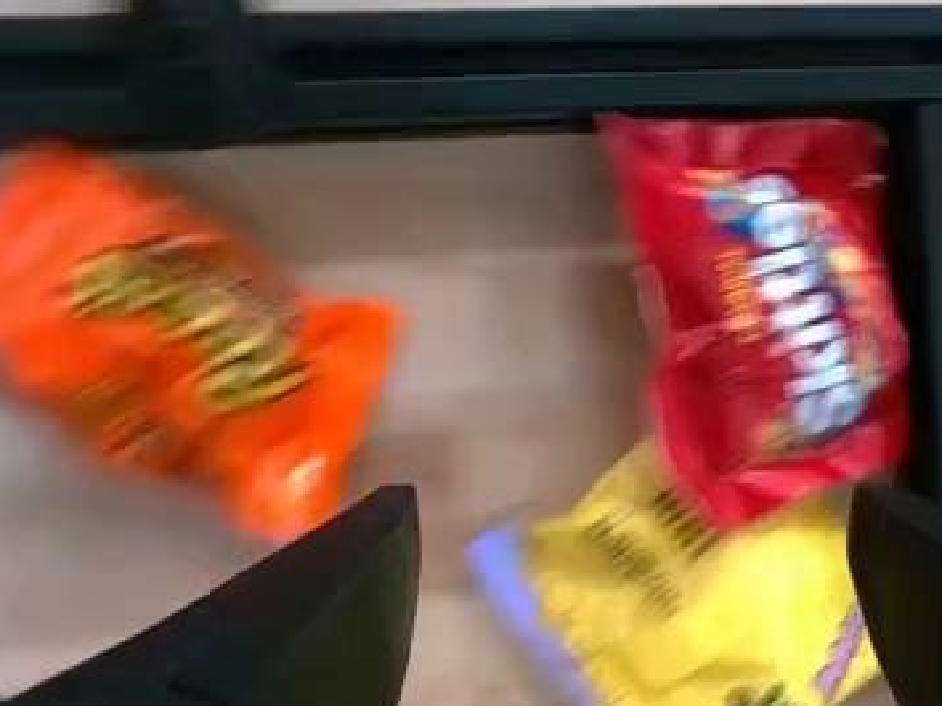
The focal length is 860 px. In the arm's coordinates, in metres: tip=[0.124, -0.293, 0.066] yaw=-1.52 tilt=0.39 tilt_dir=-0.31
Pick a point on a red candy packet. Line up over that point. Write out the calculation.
Red candy packet: pixel (752, 197)
Where the gripper would land: (563, 458)
Offset right in the image ~ 0.037 m
Offset up in the image ~ 0.054 m
Image right, in the arm's axes = (cos(yaw), sin(yaw)) = (cos(-1.52), sin(-1.52)) = (0.051, -0.999)
Image up, in the arm's axes = (-sin(yaw), cos(yaw)) = (0.999, 0.051)
Move = offset right * image right + offset up * image up = 0.037 * (0.051, -0.999) + 0.054 * (0.999, 0.051) = (0.056, -0.034) m
New position = tip + move = (0.124, -0.293) + (0.056, -0.034) = (0.180, -0.327) m
Length of the move = sqrt(0.056**2 + (-0.034)**2) = 0.066 m
Already lined up (within 0.02 m)? 0.066 >= 0.02, so no
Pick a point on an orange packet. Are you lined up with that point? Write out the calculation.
Orange packet: pixel (197, 370)
Where the gripper would land: (563, 458)
Offset right in the image ~ -0.069 m
Offset up in the image ~ 0.019 m
Image right, in the arm's axes = (cos(yaw), sin(yaw)) = (cos(-1.52), sin(-1.52)) = (0.051, -0.999)
Image up, in the arm's axes = (-sin(yaw), cos(yaw)) = (0.999, 0.051)
Move = offset right * image right + offset up * image up = -0.069 * (0.051, -0.999) + 0.019 * (0.999, 0.051) = (0.015, 0.070) m
New position = tip + move = (0.124, -0.293) + (0.015, 0.070) = (0.139, -0.223) m
Length of the move = sqrt(0.015**2 + 0.070**2) = 0.072 m
Lined up (within 0.02 m)? 0.072 >= 0.02, so no
